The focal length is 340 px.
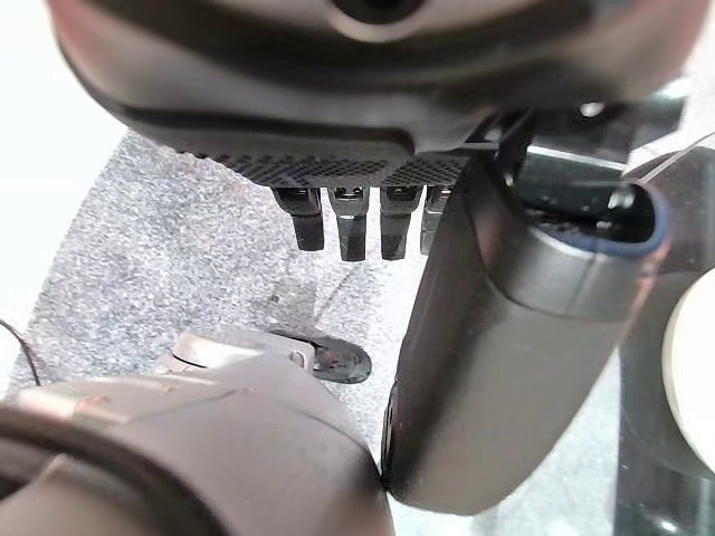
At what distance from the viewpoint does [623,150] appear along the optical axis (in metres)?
0.051

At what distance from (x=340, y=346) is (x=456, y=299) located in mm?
501

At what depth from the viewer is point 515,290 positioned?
2.01 inches

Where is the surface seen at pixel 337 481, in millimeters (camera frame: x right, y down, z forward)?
(-9, 53, 89)

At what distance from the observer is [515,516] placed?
552 millimetres

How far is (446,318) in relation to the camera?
0.063 metres

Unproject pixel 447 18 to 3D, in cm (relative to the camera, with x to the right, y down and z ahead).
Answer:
(0.9, -3.1, 4.0)

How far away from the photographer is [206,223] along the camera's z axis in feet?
1.821

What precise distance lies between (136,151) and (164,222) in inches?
5.11

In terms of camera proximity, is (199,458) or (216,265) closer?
(199,458)

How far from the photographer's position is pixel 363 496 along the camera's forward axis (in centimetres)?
9.1

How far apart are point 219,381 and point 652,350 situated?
0.330 metres

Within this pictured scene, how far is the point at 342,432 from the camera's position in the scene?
11.2 centimetres

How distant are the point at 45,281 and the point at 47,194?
0.139 metres

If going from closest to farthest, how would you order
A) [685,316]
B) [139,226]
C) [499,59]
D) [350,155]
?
[499,59], [350,155], [685,316], [139,226]

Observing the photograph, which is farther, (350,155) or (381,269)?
(381,269)

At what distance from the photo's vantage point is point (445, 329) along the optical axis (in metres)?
0.064

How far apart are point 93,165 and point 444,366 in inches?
27.50

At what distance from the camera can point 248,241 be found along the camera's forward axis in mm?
559

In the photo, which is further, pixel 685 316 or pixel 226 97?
pixel 685 316

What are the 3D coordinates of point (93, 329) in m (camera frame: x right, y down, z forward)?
(-0.429, 0.074, 0.518)

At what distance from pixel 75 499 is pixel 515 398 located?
0.085 metres

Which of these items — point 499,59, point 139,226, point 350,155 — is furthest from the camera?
point 139,226
